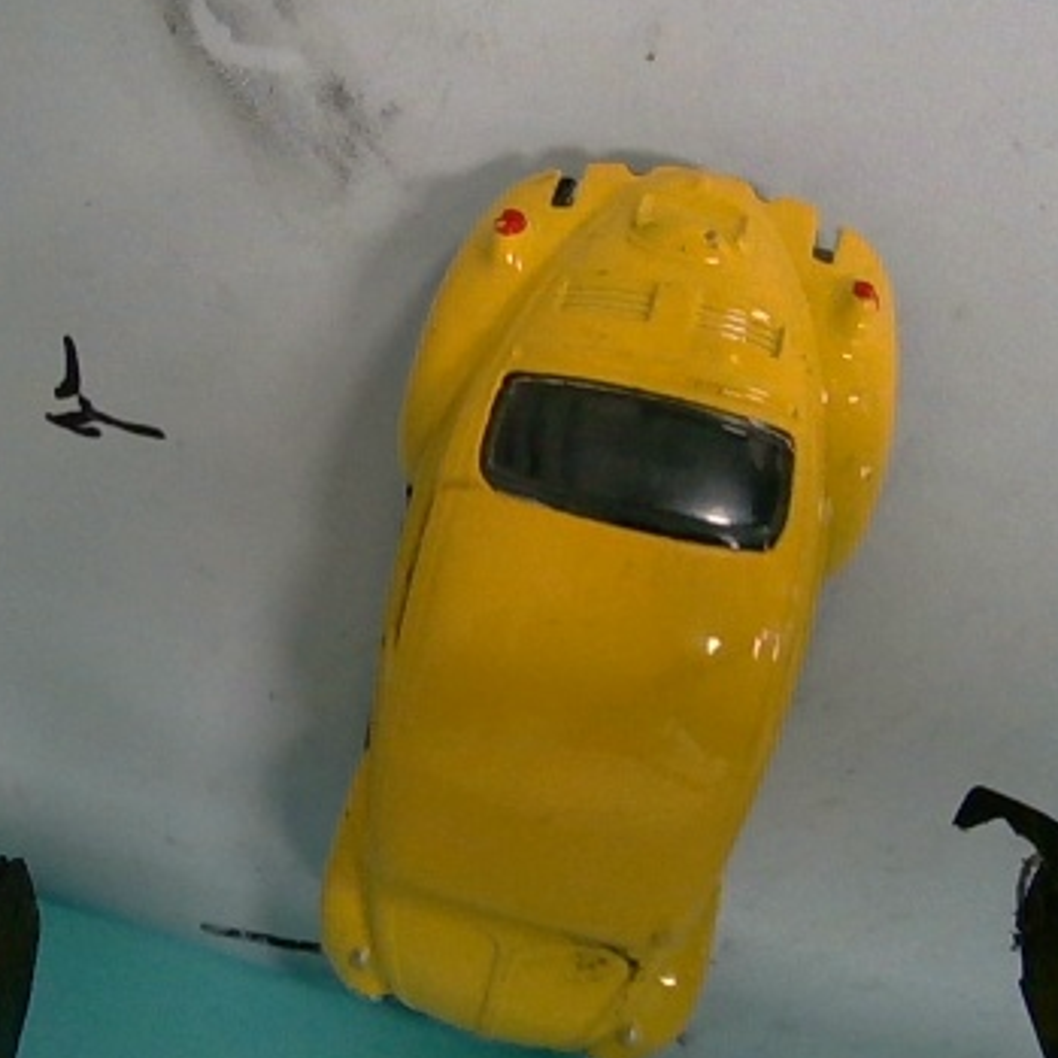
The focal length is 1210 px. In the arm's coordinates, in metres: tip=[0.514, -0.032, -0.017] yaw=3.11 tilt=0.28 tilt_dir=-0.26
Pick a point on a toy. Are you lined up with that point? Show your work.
Toy: at (647, 419)
Going straight down, the gripper lands at: (517, 810)
Gap right in the image ~ 0.007 m
Gap up in the image ~ 0.034 m
Image right, in the arm's axes = (cos(yaw), sin(yaw)) = (cos(3.11), sin(3.11)) = (-1.000, 0.032)
Image up, in the arm's axes = (-sin(yaw), cos(yaw)) = (-0.032, -1.000)
Move = gap right * image right + gap up * image up = 0.007 * (-1.000, 0.032) + 0.034 * (-0.032, -1.000) = (-0.008, -0.034) m
Target = tip + move = (0.514, -0.032) + (-0.008, -0.034) = (0.506, -0.066) m
Distance to move = sqrt((-0.008)**2 + (-0.034)**2) = 0.035 m
Lined up (within 0.02 m)? 0.035 >= 0.02, so no
